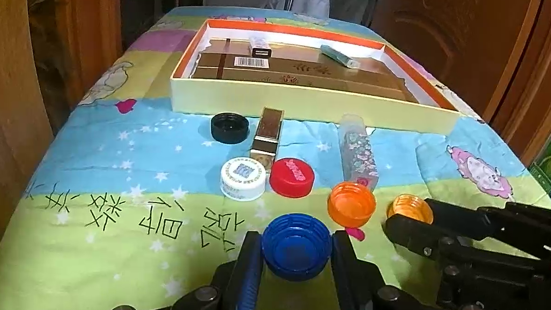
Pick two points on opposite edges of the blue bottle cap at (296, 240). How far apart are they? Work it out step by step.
Physical size ≈ 3.0 cm
Edge pixels: (296, 213), (296, 281)
Apparent size = 281 - 213 = 68 px
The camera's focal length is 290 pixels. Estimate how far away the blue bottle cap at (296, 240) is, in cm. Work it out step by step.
Depth = focal length × physical size / apparent size = 290 × 3.0 / 68 = 12.8 cm
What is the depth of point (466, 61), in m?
0.682
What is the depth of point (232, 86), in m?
0.224
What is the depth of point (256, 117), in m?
0.250
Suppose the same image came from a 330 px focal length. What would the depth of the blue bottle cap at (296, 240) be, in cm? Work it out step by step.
Depth = focal length × physical size / apparent size = 330 × 3.0 / 68 = 14.6 cm
